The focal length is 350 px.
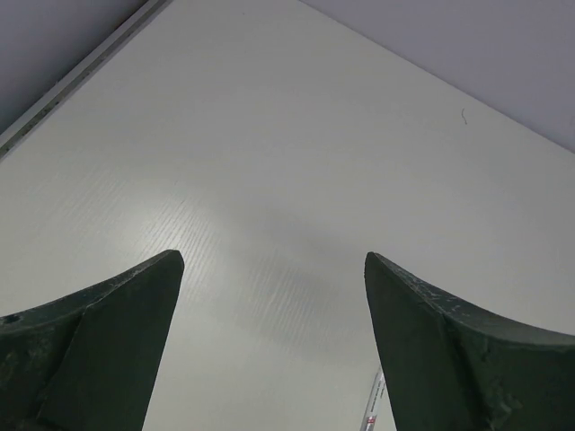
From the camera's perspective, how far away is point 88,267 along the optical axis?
0.328 m

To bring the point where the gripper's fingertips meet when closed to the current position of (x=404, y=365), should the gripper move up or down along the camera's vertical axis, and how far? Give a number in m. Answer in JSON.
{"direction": "down", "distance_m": 0.023}

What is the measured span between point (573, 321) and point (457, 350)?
1.749ft

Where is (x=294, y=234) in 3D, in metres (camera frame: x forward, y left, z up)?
(0.401, -0.009, -0.019)

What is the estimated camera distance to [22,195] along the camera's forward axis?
0.339m

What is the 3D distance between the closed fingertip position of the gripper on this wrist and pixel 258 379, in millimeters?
224

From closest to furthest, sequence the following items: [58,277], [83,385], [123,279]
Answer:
[83,385]
[123,279]
[58,277]

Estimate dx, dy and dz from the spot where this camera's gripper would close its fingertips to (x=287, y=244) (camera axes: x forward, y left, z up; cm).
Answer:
(24.4, 0.1, -1.1)

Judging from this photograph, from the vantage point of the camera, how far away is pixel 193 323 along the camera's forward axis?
1.092 feet

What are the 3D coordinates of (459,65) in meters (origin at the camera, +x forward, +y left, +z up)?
(0.573, -0.284, 0.250)

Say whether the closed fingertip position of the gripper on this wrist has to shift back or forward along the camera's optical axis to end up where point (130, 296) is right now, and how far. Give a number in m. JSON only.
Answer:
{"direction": "back", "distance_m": 0.044}

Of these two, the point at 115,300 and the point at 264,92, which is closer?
the point at 115,300

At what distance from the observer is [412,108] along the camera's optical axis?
548 mm

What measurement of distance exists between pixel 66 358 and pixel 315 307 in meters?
0.313

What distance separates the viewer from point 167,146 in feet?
1.324

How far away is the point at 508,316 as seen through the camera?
0.435m

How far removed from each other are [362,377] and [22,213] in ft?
1.213

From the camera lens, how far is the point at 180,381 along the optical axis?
12.21 inches

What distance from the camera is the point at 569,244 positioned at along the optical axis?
519mm

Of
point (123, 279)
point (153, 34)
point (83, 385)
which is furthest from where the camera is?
point (153, 34)

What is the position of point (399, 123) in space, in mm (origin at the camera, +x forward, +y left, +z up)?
(526, -169, 142)

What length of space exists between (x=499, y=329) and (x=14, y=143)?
1.484 feet

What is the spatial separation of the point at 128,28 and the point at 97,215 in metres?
0.292

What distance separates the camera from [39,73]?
0.409 meters

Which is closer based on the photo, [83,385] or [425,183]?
[83,385]

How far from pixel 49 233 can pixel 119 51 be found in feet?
0.849

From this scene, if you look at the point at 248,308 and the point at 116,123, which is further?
the point at 116,123
